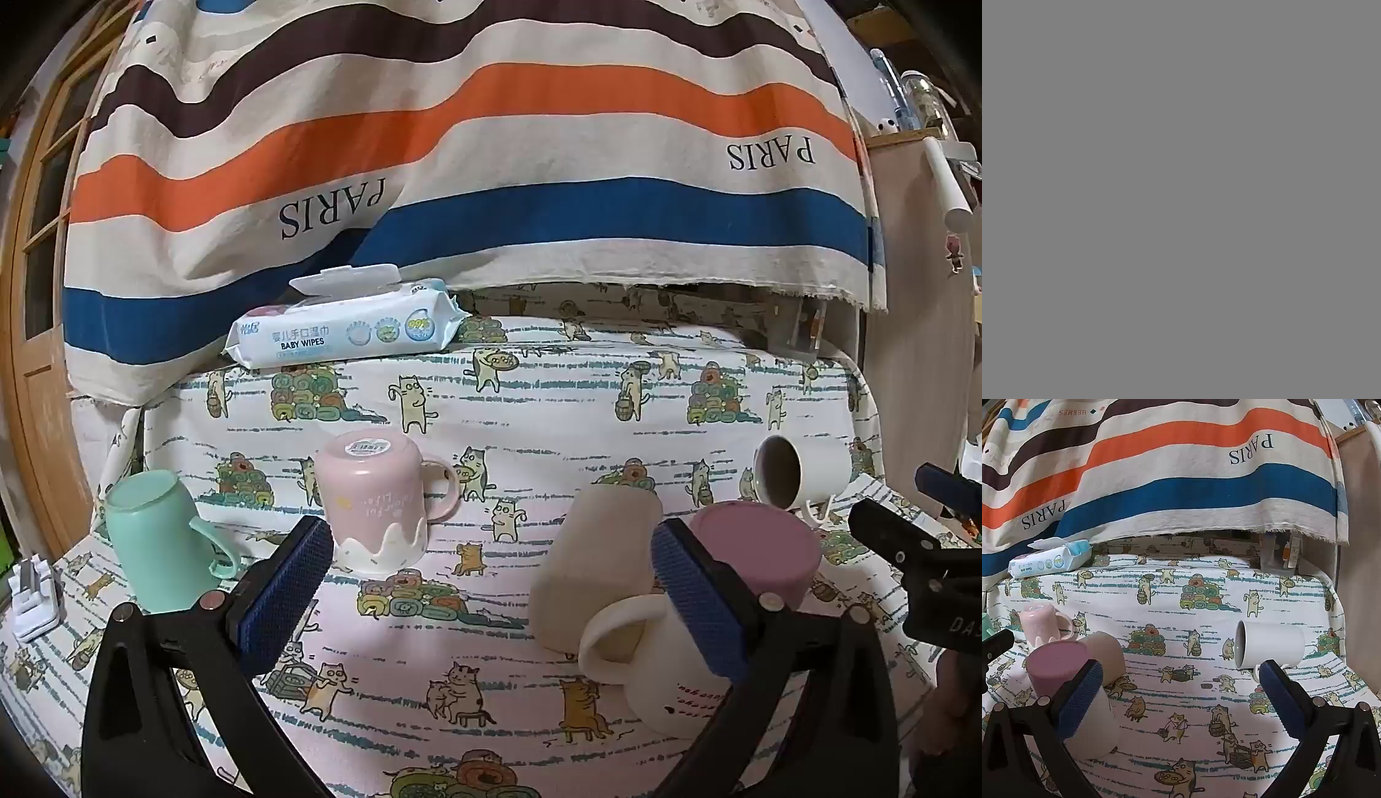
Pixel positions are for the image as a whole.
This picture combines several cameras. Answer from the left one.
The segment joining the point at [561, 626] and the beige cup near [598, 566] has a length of 4.3 centimeters.
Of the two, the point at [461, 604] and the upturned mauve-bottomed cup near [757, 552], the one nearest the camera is the upturned mauve-bottomed cup near [757, 552].
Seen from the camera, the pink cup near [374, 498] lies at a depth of 24.4 centimeters.
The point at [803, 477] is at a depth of 26.4 centimeters.
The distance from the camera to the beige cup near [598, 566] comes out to 17.5 centimeters.
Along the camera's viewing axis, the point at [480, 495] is 34.0 centimeters out.
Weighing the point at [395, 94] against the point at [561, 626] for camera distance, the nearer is the point at [561, 626].
